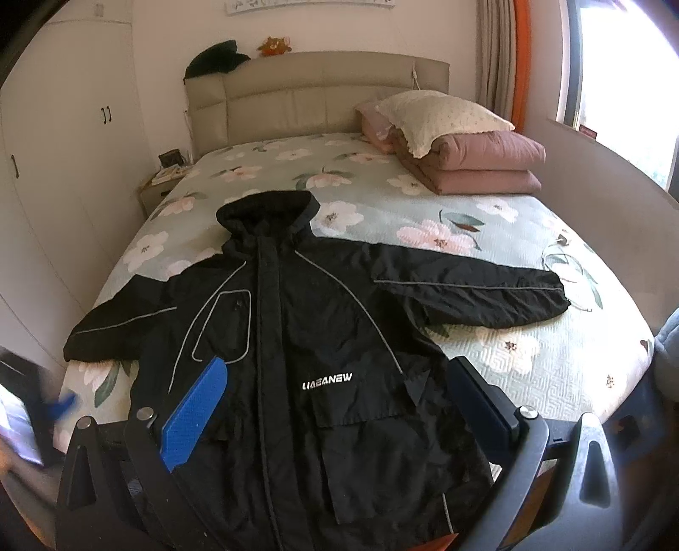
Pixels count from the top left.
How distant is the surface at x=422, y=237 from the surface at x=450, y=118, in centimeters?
56.1 cm.
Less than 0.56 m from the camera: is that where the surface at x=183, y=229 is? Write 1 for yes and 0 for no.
0
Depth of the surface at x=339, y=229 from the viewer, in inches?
26.8 in.
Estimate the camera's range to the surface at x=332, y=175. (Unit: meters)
0.975 m.
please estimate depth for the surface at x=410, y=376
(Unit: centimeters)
35.0 cm.
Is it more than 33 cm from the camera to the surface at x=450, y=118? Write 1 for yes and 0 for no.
1
